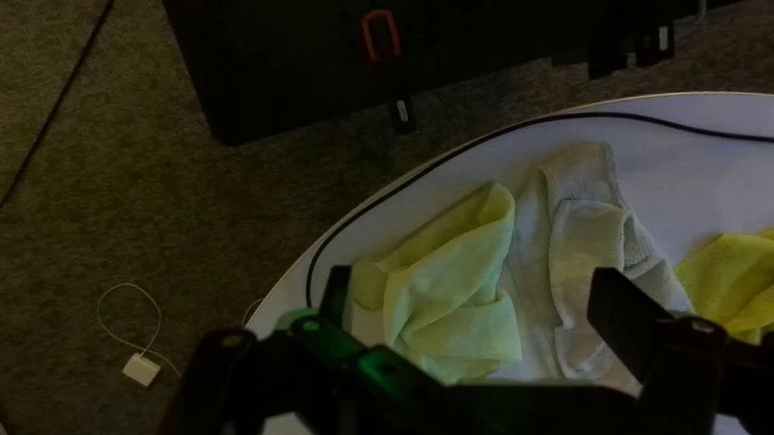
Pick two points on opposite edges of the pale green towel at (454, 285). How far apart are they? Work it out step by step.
True size ≈ 21.7 cm
Edge pixels: (419, 229), (504, 364)
Size in pixels = √((504 - 419)² + (364 - 229)²) = 160 px
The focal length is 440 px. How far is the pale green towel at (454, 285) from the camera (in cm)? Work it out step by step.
Depth = focal length · true size / size in pixels = 440 · 21.7 / 160 = 59.7 cm
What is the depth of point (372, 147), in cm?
131.7
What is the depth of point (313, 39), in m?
0.41
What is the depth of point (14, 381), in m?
1.50
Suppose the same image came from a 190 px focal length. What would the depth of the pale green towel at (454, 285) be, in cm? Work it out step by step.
Depth = focal length · true size / size in pixels = 190 · 21.7 / 160 = 25.8 cm
